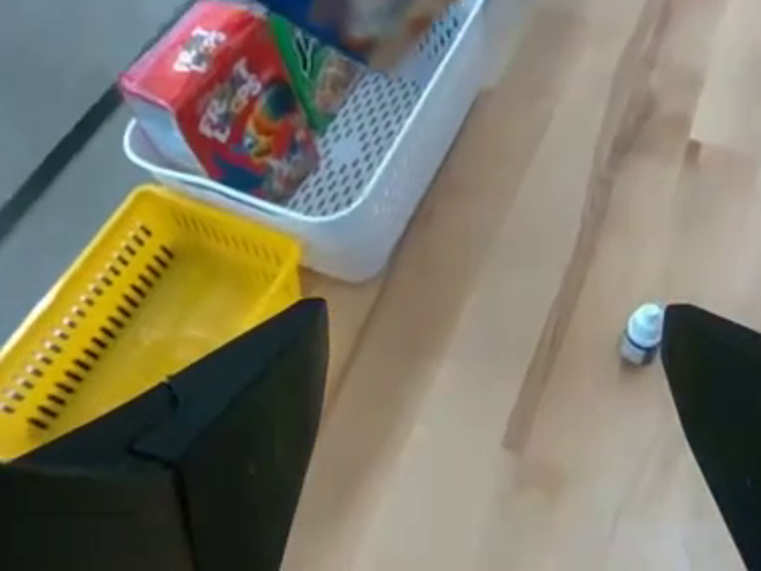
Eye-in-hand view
State the lateral offset of the box @ (210,97) with respect to the gripper tips. Answer in centimeters. Positive means right.
=> -12
Is the white bin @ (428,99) to the gripper's left or to its right?
=> left
Is the box @ (210,97) still farther away than 40 centimetres along the line the tool tip is pointing?
=> no
